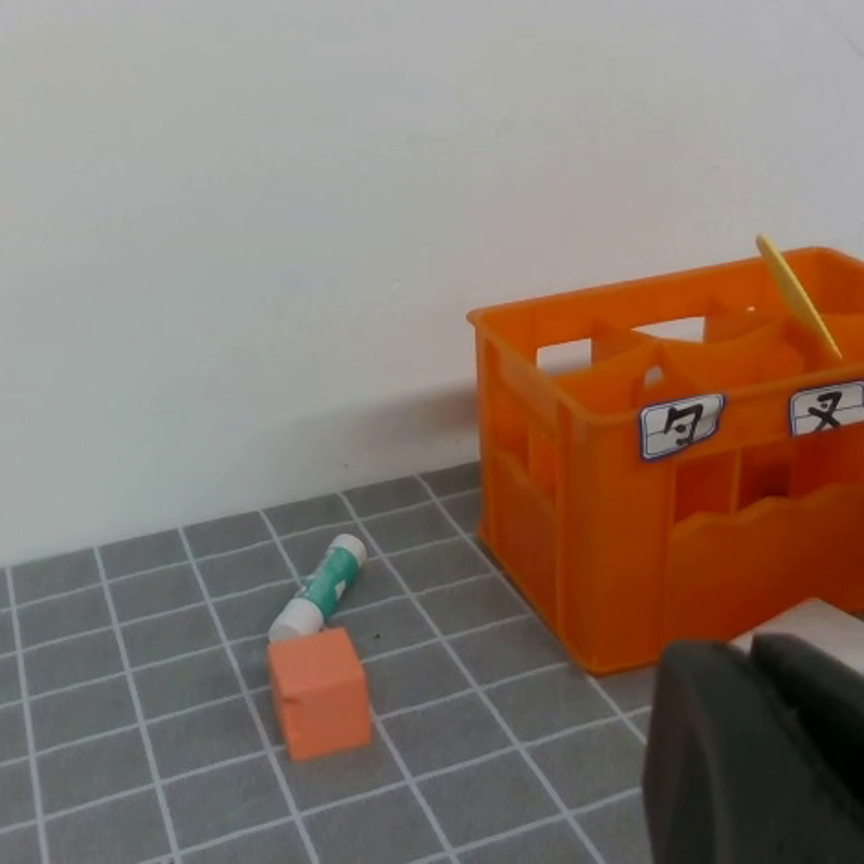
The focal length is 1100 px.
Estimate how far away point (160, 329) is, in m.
0.619
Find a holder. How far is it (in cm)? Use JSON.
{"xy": [696, 461], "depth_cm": 47.1}
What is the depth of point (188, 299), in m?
0.616
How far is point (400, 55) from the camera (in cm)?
58.8
